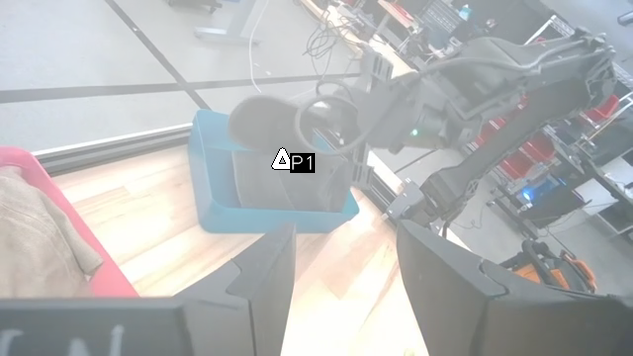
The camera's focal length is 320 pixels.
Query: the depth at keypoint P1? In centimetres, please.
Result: approximately 48.3 cm
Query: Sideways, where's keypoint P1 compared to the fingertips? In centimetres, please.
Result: left 6.7 cm
